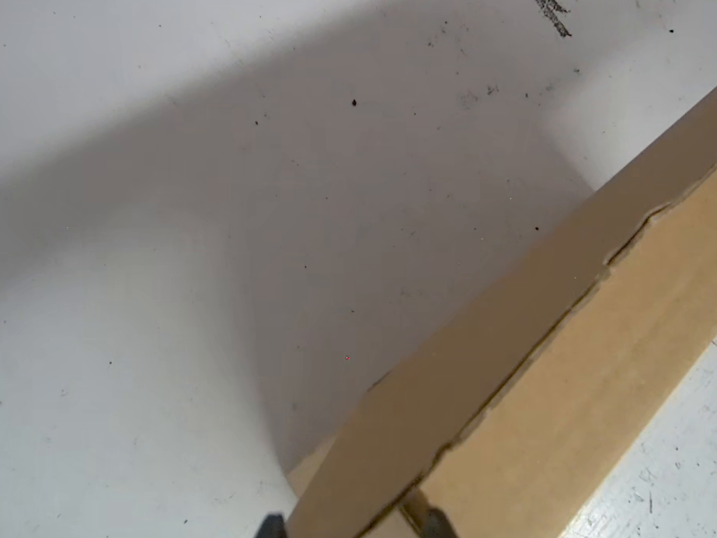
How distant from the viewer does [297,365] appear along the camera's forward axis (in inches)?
11.73

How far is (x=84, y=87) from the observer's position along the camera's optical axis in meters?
0.308

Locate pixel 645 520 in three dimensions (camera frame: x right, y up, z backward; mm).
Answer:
(172, -140, -328)

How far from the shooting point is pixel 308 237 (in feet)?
1.050

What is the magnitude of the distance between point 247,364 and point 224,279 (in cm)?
4.7

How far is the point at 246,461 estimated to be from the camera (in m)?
0.278

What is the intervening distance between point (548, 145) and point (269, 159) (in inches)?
8.18

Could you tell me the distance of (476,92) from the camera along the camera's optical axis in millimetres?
385

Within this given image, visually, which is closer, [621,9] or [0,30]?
[0,30]

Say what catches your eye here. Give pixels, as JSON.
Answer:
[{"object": "plain brown cardboard box", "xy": [618, 345]}]

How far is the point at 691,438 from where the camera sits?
352 millimetres

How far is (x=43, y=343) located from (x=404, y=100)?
0.857ft

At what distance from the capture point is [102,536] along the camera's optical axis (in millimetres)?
253

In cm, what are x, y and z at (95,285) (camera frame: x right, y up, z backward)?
(-14.2, -0.7, -28.1)

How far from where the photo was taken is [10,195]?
282 mm

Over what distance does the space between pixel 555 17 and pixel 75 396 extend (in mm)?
430

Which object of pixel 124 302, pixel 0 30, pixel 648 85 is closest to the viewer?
pixel 124 302

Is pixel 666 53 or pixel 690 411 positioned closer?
pixel 690 411
